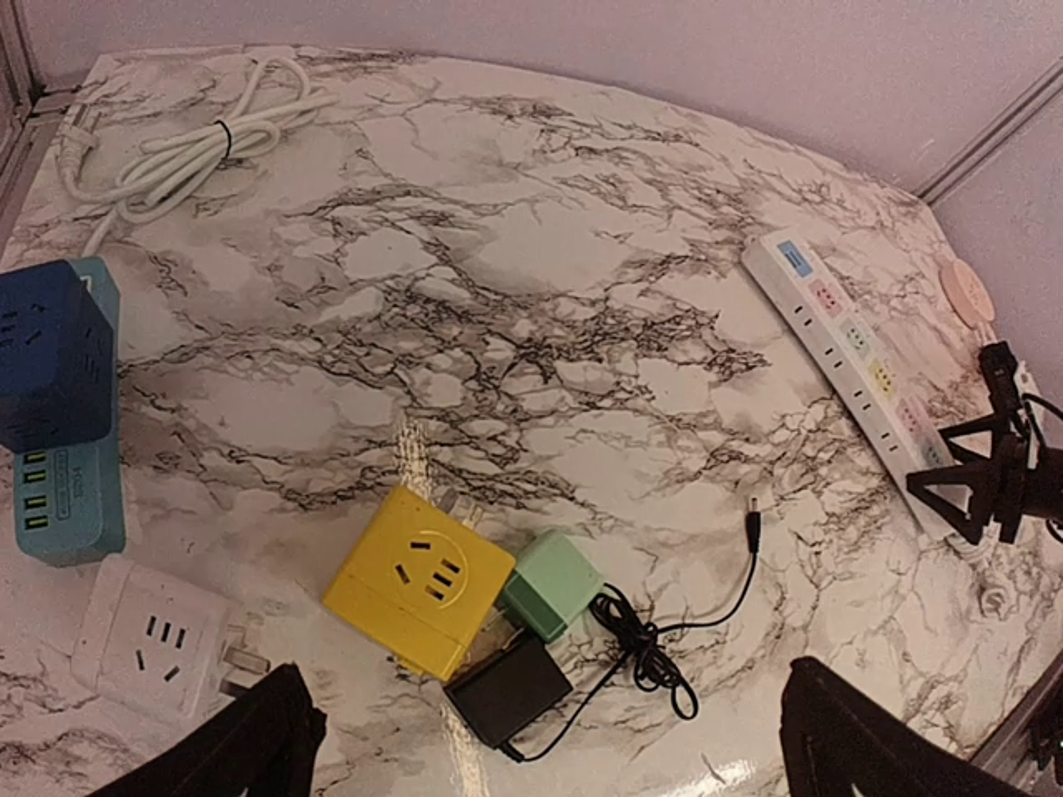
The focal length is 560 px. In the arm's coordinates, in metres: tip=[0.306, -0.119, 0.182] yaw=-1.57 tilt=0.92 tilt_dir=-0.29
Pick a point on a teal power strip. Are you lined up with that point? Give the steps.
Teal power strip: at (68, 485)
Going straight down, the gripper lands at: (437, 676)
Gap right in the picture ≈ -0.174 m
Gap up in the picture ≈ 0.061 m
Picture right, in the arm's axes = (cos(yaw), sin(yaw)) = (cos(-1.57), sin(-1.57)) = (0.001, -1.000)
Picture up, in the arm's axes = (-sin(yaw), cos(yaw)) = (1.000, 0.001)
Move = gap right × picture right + gap up × picture up = -0.174 × (0.001, -1.000) + 0.061 × (1.000, 0.001) = (0.061, 0.174) m
New position = tip + move = (0.306, -0.119) + (0.061, 0.174) = (0.367, 0.055) m
Length of the move = √(0.061² + 0.174²) = 0.184 m
Lined up (within 0.02 m)? 0.184 ≥ 0.02, so no
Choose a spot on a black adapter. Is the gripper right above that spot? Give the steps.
Black adapter: at (519, 681)
Going straight down, the gripper lands at: (437, 676)
Gap right in the picture ≈ 0.043 m
Gap up in the picture ≈ -0.003 m
Picture right, in the arm's axes = (cos(yaw), sin(yaw)) = (cos(-1.57), sin(-1.57)) = (0.001, -1.000)
Picture up, in the arm's axes = (-sin(yaw), cos(yaw)) = (1.000, 0.001)
Move = gap right × picture right + gap up × picture up = 0.043 × (0.001, -1.000) + (-0.003) × (1.000, 0.001) = (-0.003, -0.043) m
New position = tip + move = (0.306, -0.119) + (-0.003, -0.043) = (0.303, -0.162) m
Length of the move = √((-0.003)² + (-0.043)²) = 0.043 m
Lined up (within 0.02 m)? 0.043 ≥ 0.02, so no
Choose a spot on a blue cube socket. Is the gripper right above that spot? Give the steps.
Blue cube socket: at (57, 339)
Going straight down, the gripper lands at: (437, 676)
Gap right in the picture ≈ -0.164 m
Gap up in the picture ≈ 0.101 m
Picture right, in the arm's axes = (cos(yaw), sin(yaw)) = (cos(-1.57), sin(-1.57)) = (0.001, -1.000)
Picture up, in the arm's axes = (-sin(yaw), cos(yaw)) = (1.000, 0.001)
Move = gap right × picture right + gap up × picture up = -0.164 × (0.001, -1.000) + 0.101 × (1.000, 0.001) = (0.101, 0.164) m
New position = tip + move = (0.306, -0.119) + (0.101, 0.164) = (0.407, 0.045) m
Length of the move = √(0.101² + 0.164²) = 0.193 m
Lined up (within 0.02 m)? 0.193 ≥ 0.02, so no
